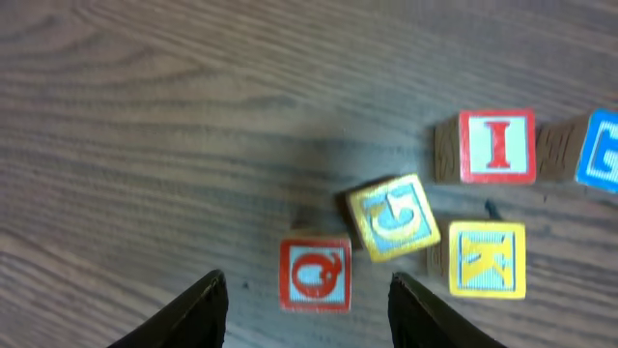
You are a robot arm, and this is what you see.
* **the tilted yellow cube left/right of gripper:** Right.
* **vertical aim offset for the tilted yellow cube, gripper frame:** Up: 0.2 centimetres.
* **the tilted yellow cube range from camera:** 12.7 centimetres.
